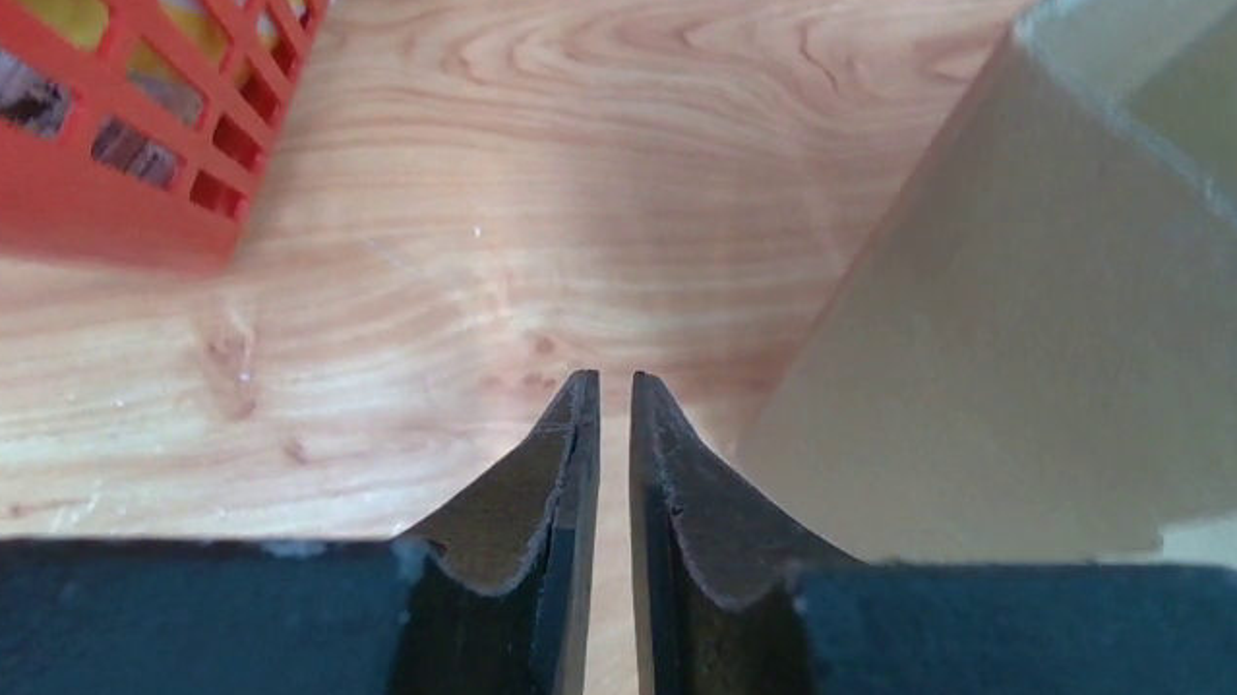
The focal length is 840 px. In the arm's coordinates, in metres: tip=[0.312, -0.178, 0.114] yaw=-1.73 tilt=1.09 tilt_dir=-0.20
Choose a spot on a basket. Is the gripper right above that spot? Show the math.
Basket: at (107, 173)
Spot straight below the gripper: (584, 417)
Error right in the image ≈ -0.091 m
Error up in the image ≈ 0.036 m
Image right, in the arm's axes = (cos(yaw), sin(yaw)) = (cos(-1.73), sin(-1.73)) = (-0.159, -0.987)
Image up, in the arm's axes = (-sin(yaw), cos(yaw)) = (0.987, -0.159)
Move = error right * image right + error up * image up = -0.091 * (-0.159, -0.987) + 0.036 * (0.987, -0.159) = (0.050, 0.084) m
New position = tip + move = (0.312, -0.178) + (0.050, 0.084) = (0.362, -0.094) m
Distance to move = sqrt(0.050^2 + 0.084^2) = 0.098 m
Lined up (within 0.02 m)? 0.098 >= 0.02, so no
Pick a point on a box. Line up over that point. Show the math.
Box: at (1110, 370)
Spot straight below the gripper: (584, 417)
Error right in the image ≈ 0.055 m
Error up in the image ≈ -0.001 m
Image right, in the arm's axes = (cos(yaw), sin(yaw)) = (cos(-1.73), sin(-1.73)) = (-0.159, -0.987)
Image up, in the arm's axes = (-sin(yaw), cos(yaw)) = (0.987, -0.159)
Move = error right * image right + error up * image up = 0.055 * (-0.159, -0.987) + (-0.001) * (0.987, -0.159) = (-0.010, -0.054) m
New position = tip + move = (0.312, -0.178) + (-0.010, -0.054) = (0.302, -0.232) m
Distance to move = sqrt((-0.010)^2 + (-0.054)^2) = 0.055 m
Lined up to begin with (within 0.02 m)? 0.055 >= 0.02, so no
